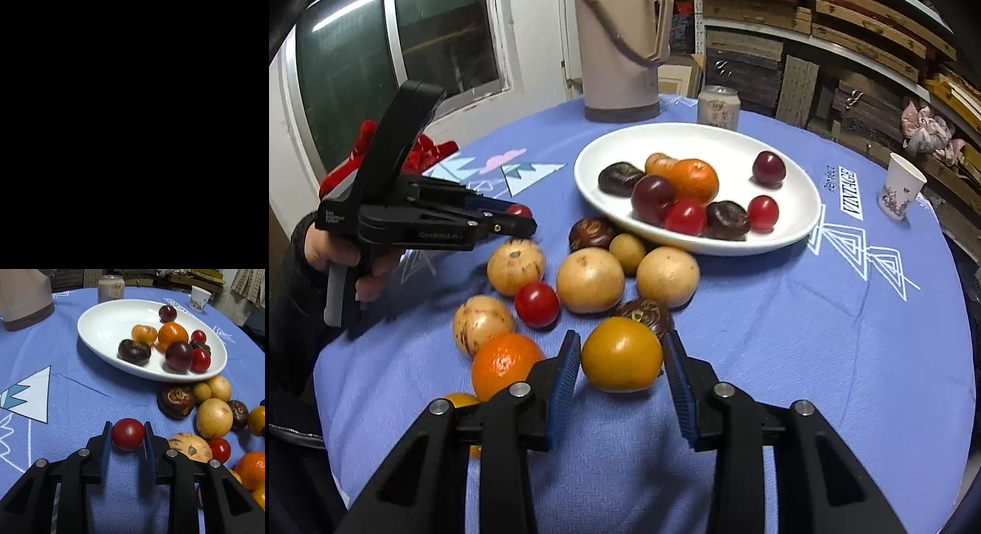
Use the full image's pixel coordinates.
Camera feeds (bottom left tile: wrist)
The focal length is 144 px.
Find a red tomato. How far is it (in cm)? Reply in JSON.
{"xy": [128, 436], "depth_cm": 10.7}
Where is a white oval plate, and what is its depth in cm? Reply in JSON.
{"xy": [109, 323], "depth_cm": 25.1}
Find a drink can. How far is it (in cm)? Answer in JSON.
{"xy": [111, 288], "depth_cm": 26.2}
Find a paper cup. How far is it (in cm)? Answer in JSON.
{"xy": [199, 299], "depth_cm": 36.9}
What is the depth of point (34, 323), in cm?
27.1
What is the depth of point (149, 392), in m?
0.171
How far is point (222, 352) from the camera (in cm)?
20.1
